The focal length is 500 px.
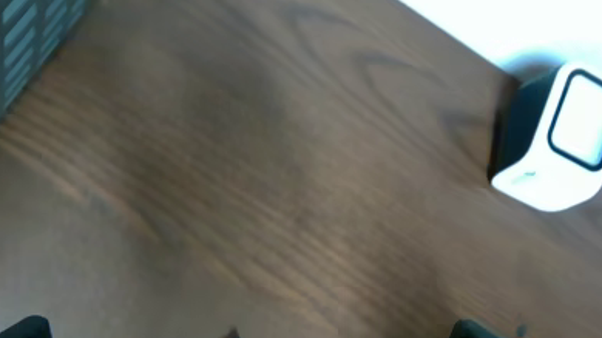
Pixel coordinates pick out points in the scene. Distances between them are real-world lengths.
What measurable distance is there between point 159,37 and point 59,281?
21.3 centimetres

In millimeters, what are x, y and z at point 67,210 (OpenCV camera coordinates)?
(-168, 30, 343)

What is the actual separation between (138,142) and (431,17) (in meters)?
0.354

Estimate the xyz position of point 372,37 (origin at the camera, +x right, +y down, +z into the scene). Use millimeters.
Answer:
(71, -133, 519)

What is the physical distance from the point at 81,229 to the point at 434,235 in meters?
0.311

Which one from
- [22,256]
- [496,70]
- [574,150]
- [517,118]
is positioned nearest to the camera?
[22,256]

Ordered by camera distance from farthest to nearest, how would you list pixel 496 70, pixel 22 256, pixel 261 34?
pixel 496 70 > pixel 261 34 > pixel 22 256

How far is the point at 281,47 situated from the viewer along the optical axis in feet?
1.529

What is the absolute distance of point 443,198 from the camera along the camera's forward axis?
0.498 meters

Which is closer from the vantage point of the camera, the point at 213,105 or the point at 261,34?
the point at 213,105

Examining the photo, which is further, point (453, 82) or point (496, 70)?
point (496, 70)

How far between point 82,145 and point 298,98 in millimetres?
194

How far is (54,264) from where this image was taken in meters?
0.330

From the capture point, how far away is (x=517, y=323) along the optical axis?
0.492m

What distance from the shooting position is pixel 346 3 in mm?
517

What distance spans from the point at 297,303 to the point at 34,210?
8.28 inches

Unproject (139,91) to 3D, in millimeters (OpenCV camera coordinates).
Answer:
(-130, -62, 392)

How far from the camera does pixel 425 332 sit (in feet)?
1.463

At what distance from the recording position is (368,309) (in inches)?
16.84

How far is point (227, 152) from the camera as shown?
0.412m

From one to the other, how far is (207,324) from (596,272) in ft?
1.385

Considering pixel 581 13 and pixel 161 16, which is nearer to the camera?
pixel 161 16

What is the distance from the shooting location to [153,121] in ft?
1.282
